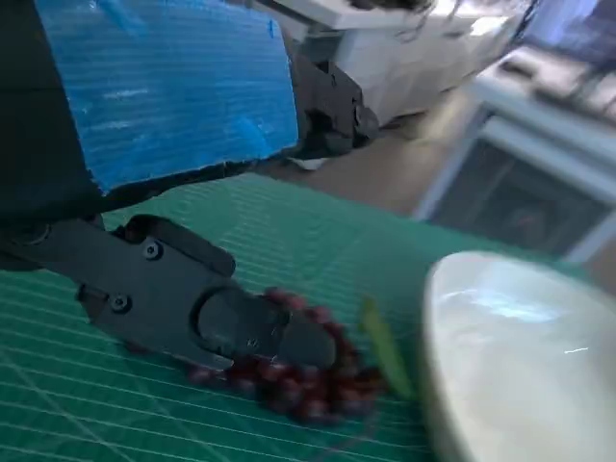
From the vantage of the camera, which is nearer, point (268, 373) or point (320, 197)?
point (268, 373)

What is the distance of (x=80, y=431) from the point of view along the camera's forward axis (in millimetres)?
197

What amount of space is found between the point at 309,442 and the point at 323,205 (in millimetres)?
256

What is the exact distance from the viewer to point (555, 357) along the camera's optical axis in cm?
33.7

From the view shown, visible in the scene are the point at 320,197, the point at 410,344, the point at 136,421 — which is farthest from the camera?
the point at 320,197

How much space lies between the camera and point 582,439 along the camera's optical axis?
0.916ft

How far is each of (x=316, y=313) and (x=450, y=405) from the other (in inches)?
3.92

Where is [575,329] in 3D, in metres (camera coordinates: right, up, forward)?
(0.255, -0.091, 0.354)

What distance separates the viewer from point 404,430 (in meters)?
0.25

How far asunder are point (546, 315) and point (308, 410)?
269 mm

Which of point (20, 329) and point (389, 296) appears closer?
point (20, 329)

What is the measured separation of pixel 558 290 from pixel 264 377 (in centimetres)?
29.7

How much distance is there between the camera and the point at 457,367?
11.74 inches

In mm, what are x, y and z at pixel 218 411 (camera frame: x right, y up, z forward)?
(-53, -107, 225)

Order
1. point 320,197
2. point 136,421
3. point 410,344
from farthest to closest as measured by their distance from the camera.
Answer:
point 320,197 > point 410,344 > point 136,421

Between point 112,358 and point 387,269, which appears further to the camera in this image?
point 387,269

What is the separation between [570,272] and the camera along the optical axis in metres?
0.47

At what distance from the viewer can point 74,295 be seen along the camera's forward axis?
0.26m

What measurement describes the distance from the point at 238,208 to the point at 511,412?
0.952 ft

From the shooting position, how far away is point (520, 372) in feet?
1.03

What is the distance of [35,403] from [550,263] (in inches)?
20.92

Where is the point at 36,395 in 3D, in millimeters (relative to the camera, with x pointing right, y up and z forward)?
(-148, -88, 204)

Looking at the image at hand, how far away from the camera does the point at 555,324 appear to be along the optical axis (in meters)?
0.36
